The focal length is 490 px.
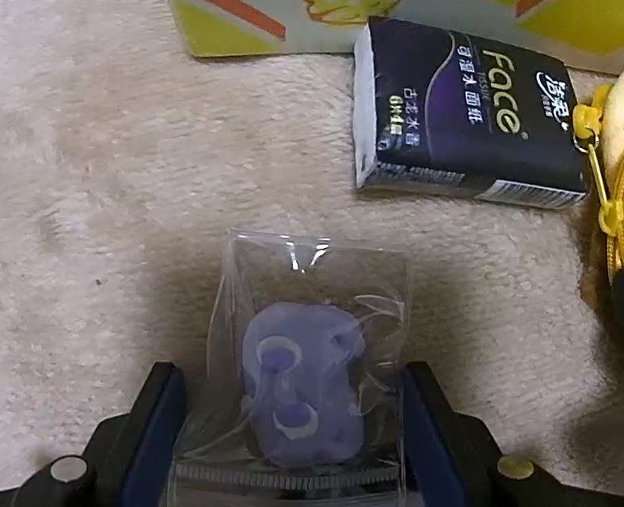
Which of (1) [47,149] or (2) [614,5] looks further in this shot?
(1) [47,149]

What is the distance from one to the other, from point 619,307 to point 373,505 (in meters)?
0.083

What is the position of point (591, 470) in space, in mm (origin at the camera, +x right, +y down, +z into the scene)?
(84, 64, 117)

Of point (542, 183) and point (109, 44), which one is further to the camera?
point (109, 44)

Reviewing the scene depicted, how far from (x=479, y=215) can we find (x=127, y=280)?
9.8cm

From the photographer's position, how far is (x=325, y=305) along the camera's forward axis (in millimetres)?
118

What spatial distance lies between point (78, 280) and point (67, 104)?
0.186 ft

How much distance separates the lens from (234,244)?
127 millimetres

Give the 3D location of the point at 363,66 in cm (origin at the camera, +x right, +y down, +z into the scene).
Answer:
(1.4, -4.9, 12.1)

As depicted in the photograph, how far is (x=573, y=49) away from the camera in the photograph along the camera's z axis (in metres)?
0.129

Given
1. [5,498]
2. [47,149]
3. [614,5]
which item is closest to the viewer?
[5,498]

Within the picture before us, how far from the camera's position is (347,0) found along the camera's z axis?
0.115 meters

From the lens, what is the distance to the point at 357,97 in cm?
12.7

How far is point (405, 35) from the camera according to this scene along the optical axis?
0.384 ft

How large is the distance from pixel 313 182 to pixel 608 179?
8.4cm

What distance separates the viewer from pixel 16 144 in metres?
0.130

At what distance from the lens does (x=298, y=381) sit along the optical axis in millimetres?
108

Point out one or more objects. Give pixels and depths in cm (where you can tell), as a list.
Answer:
- clear zip bag (306,302)
- small purple plush (302,392): 10.8 cm
